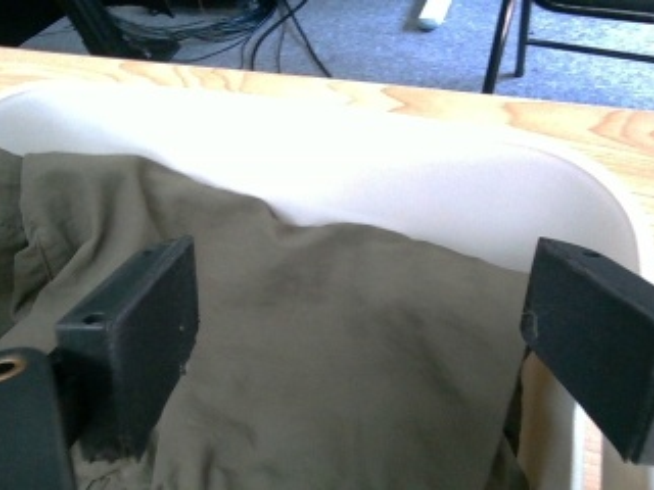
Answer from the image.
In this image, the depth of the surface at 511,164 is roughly 15 centimeters.
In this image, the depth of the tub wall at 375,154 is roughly 17 centimeters.
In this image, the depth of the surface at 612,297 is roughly 7 centimeters.
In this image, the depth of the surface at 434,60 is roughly 127 centimeters.
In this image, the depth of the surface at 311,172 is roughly 19 centimeters.
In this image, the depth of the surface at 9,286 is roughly 20 centimeters.
